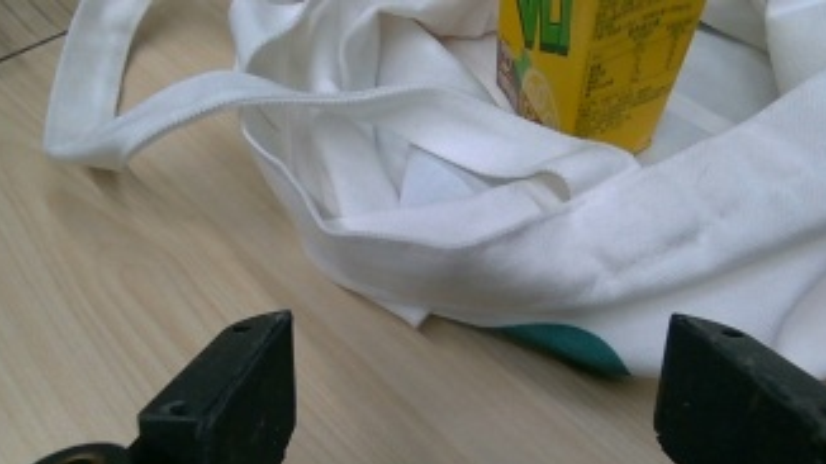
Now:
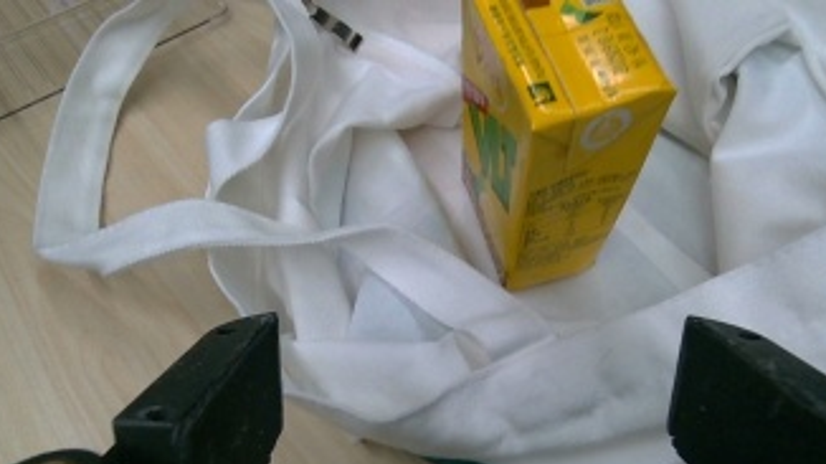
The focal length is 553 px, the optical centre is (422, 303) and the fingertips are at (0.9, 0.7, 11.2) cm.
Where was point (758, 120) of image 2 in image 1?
out of view
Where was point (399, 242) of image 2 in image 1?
[446, 106]
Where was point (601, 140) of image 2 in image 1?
out of view
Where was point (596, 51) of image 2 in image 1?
out of view
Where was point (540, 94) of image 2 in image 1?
out of view
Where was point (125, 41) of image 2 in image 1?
out of view
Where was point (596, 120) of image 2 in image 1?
out of view
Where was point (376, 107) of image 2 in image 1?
out of view
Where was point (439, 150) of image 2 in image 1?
[470, 59]
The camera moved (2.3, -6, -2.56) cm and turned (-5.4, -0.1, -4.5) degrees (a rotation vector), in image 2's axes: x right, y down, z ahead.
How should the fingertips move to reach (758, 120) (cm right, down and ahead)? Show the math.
Match in image 1: out of view, so can't triangulate
Depth by eye: about 21.9 cm
Right of the camera: about 13.5 cm
Down from the camera: about -7.3 cm
From the fingertips = (right, down, depth) - fingertips = (13.5, -7.3, 21.9) - (0.9, 0.7, 11.2) = (12.6, -8.0, 10.7) cm
Between the fingers? no
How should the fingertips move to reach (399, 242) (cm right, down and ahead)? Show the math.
Match in image 1: (446, 106)
Lens distortion: small
Corrected for the turn = (446, 106) rotated by (5.4, 0.1, 4.5) degrees = (466, 48)
Disparity in y = 48 - 242 = -194 px
Pixels from centre = 48 - 303 = -255 px
Depth = (focal length * move down - pixels from centre * move ahead) / disparity = (553 * (-6) - (-255) * (-2.56)) / (-194) = (-3318 - 652.8) / (-194) = -3970.8 / (-194) = 20.5 cm
Right of the camera = (x - centre x) * depth / focal length = (399 - 422) * 20.5 / 553 = -0.9 cm
Down from the camera = (y - centre y) * depth / focal length = (242 - 303) * 20.5 / 553 = -2.3 cm
From the fingertips = (right, down, depth) - fingertips = (-0.9, -2.3, 20.5) - (0.9, 0.7, 11.2) = (-1.8, -3.0, 9.3) cm
Between the fingers? no
